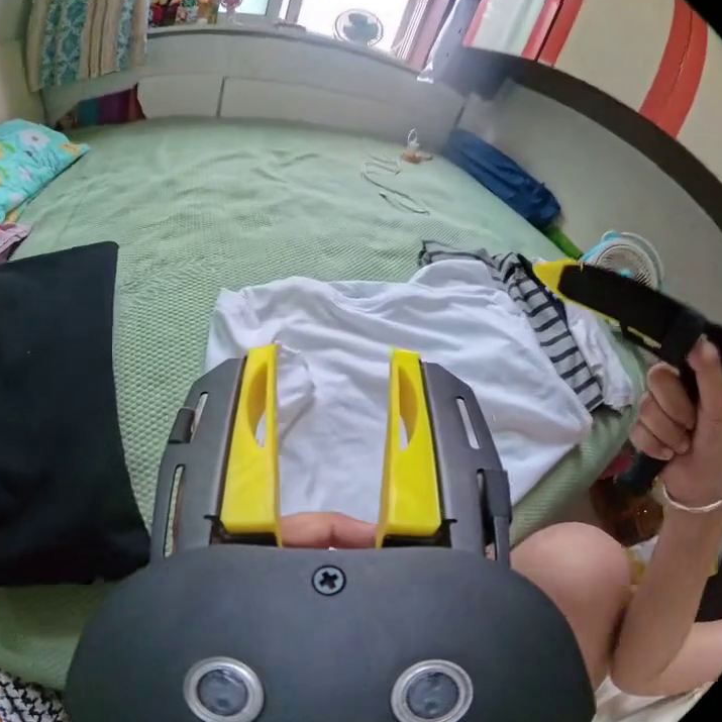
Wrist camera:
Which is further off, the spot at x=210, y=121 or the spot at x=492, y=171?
the spot at x=492, y=171
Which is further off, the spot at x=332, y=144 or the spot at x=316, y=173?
the spot at x=332, y=144
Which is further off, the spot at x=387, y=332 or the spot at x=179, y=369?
the spot at x=387, y=332
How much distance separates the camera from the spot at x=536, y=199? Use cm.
roughly 123.3 cm
